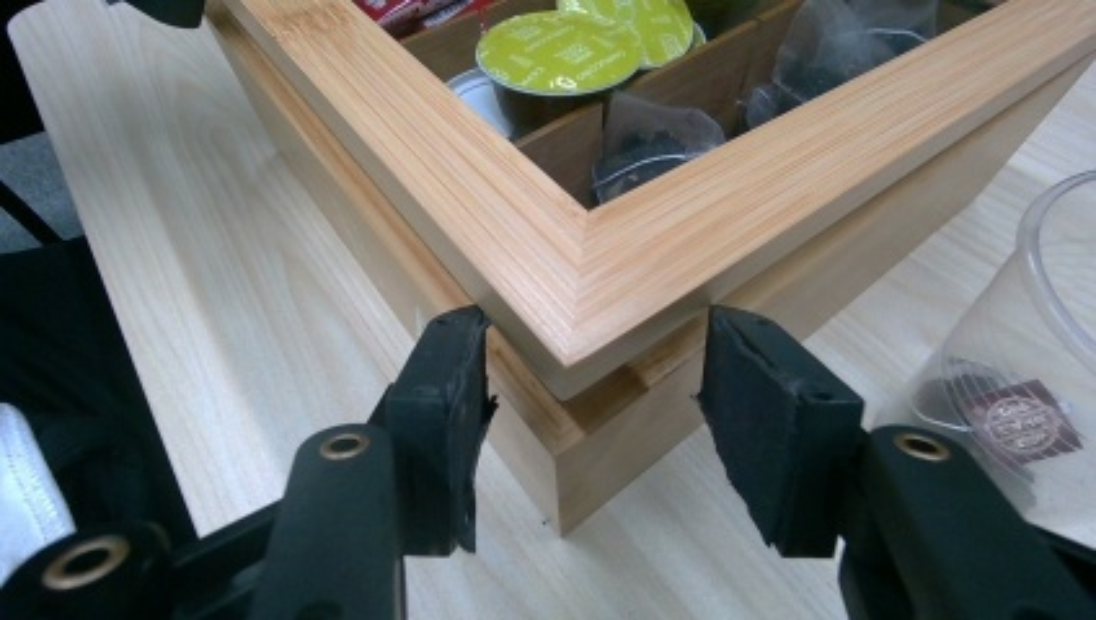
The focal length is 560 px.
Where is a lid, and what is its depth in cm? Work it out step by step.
Pixel: (554, 52)
Opposite edges: (476, 52), (639, 52)
Span in pixels = 639 − 476 = 163 px
Actual span ≈ 5.1 cm
Distance = focal length × actual span / span in pixels = 560 × 5.1 / 163 = 17.5 cm
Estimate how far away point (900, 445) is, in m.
0.065
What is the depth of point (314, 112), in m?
0.170
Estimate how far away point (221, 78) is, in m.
0.312
